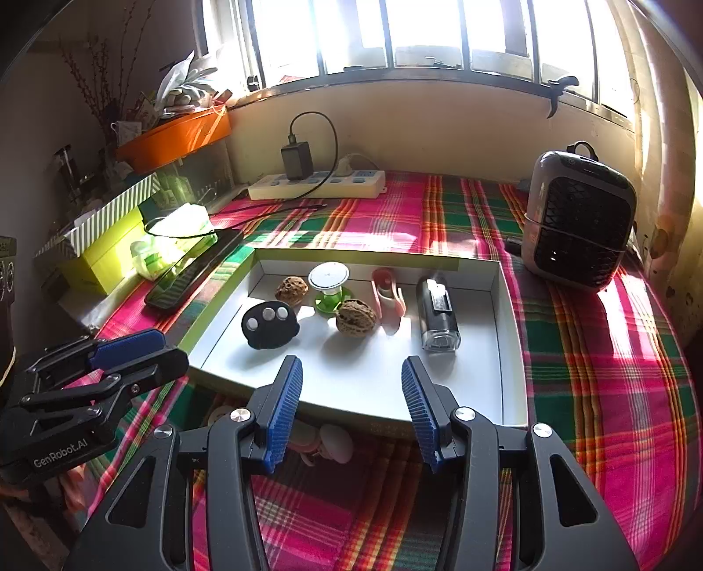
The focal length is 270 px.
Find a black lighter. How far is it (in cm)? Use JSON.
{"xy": [437, 316], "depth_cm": 18.9}
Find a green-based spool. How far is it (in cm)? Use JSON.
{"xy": [328, 287], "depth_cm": 21.2}
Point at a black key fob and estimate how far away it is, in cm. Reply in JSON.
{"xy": [269, 325], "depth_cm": 21.1}
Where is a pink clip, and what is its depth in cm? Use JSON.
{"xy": [387, 293], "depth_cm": 22.6}
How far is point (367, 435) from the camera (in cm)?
15.5
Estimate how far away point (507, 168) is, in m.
0.411
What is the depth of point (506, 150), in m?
0.388
